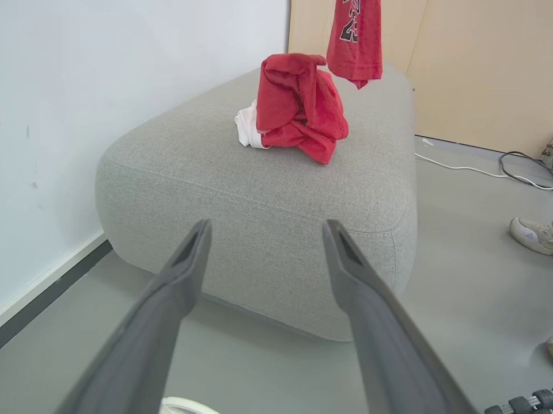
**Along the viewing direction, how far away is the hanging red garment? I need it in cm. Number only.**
28.1

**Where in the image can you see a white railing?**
Not in the image

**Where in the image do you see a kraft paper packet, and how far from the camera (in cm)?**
Not in frame

